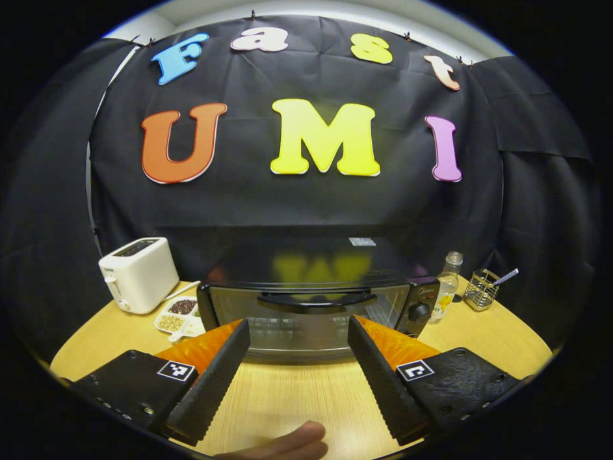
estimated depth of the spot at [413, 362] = 0.07 m
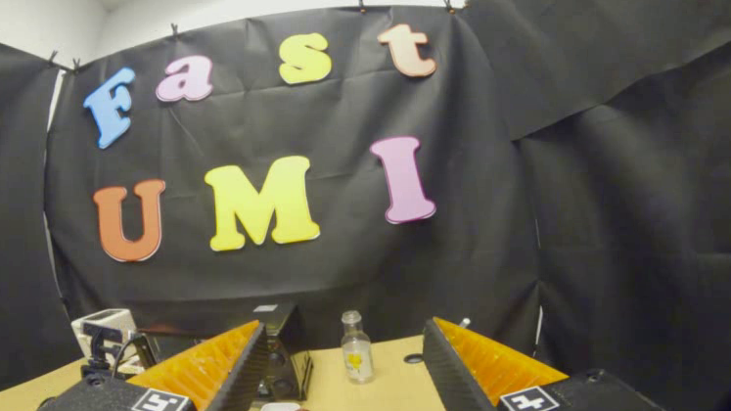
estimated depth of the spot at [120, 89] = 0.86 m
